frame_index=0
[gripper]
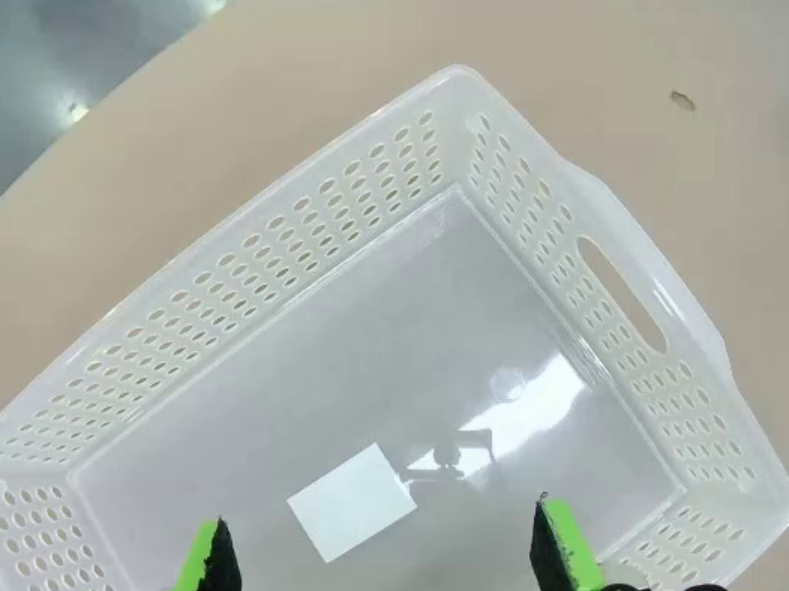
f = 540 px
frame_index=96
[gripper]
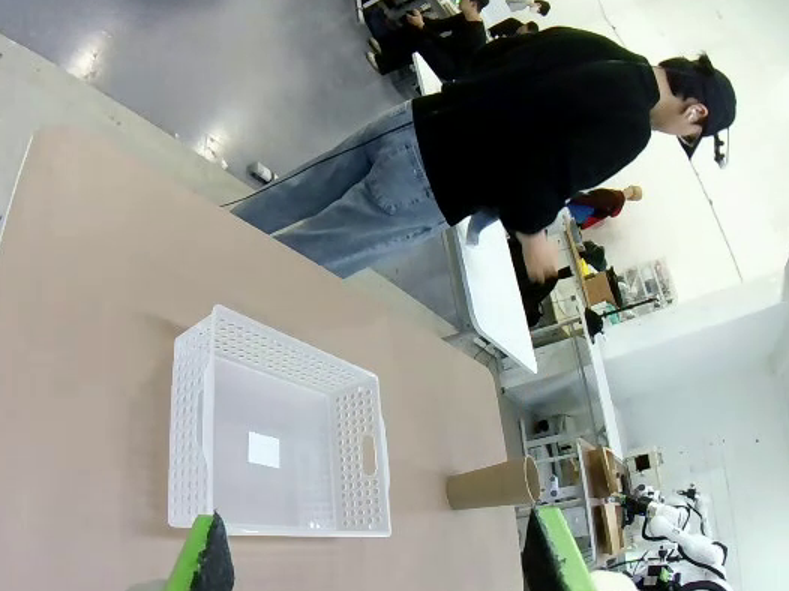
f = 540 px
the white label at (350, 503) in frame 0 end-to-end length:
5.1 cm.
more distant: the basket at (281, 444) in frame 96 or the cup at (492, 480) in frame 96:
The cup.
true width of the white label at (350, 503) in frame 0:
3.5 cm.
